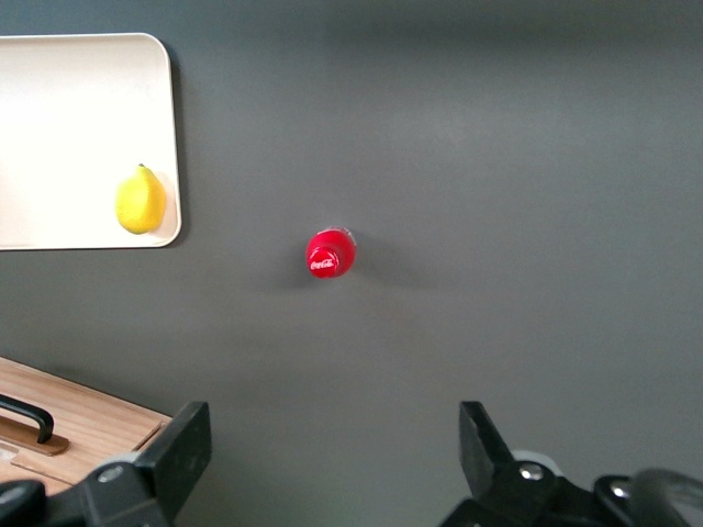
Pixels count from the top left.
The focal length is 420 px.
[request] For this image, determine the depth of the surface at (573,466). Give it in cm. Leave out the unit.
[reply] 59.0
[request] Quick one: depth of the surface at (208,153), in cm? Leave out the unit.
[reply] 54.0
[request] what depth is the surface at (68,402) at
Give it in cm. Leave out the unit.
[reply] 52.8
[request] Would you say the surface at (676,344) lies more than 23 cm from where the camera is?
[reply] yes
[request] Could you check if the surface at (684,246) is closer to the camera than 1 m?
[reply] yes
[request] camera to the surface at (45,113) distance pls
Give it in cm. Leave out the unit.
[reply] 53.4
